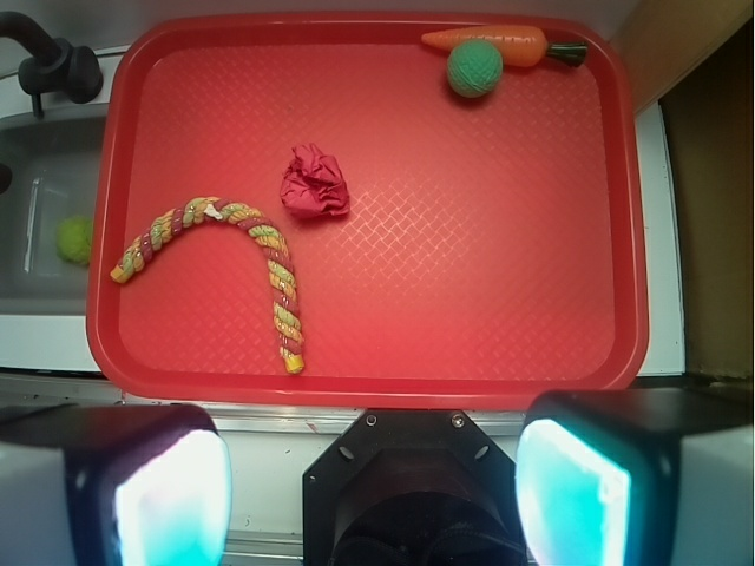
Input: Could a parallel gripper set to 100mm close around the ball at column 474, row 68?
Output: Yes
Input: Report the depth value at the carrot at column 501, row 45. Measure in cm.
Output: Around 29.0cm
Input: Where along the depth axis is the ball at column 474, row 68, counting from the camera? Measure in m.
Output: Around 0.283m
